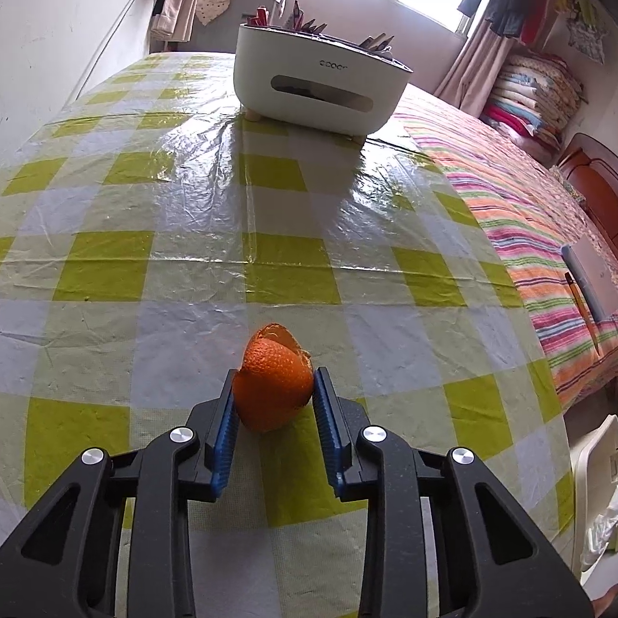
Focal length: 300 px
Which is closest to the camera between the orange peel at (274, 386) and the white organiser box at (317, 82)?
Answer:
orange peel
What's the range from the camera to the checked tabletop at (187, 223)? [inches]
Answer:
7.3
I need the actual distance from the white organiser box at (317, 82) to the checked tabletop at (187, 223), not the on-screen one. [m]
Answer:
0.213
